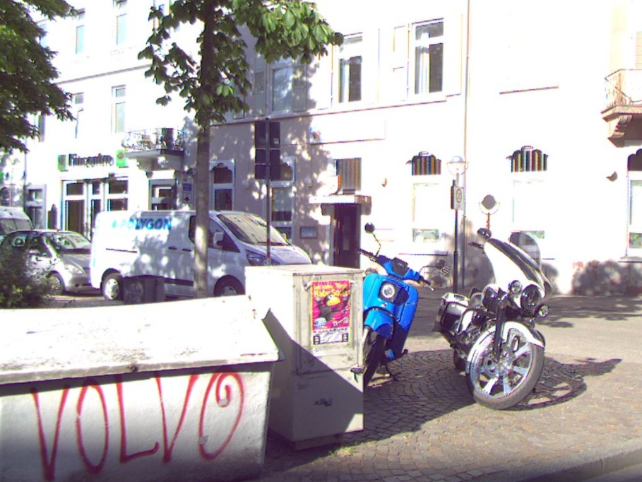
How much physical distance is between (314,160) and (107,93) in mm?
11956

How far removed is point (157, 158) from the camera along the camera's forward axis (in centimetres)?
2754

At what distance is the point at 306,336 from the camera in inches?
171

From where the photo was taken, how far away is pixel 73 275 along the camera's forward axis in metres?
16.4

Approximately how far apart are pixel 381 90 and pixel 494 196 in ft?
16.8

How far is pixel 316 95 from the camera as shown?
2390 cm

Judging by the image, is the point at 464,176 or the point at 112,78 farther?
the point at 112,78

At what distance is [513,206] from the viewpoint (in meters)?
20.4

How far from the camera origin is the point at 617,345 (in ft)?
31.4

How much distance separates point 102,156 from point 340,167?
474 inches

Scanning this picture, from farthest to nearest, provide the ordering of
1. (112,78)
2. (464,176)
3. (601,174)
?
(112,78)
(464,176)
(601,174)

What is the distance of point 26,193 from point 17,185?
2.79 feet

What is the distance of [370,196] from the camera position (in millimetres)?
22695

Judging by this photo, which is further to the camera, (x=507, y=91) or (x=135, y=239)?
(x=507, y=91)

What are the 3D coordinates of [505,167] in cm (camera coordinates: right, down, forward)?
(537, -206, 2020)

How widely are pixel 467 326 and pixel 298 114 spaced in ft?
60.5

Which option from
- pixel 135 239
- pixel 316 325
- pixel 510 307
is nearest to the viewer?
pixel 316 325

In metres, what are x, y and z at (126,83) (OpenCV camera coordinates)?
(-8.36, -6.49, 29.88)

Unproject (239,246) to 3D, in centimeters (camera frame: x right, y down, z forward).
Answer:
(-154, 9, 1319)

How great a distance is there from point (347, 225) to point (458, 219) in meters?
4.98

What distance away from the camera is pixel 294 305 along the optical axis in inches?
168

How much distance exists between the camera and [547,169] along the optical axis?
19340 mm

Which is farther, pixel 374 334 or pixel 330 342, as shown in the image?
pixel 374 334
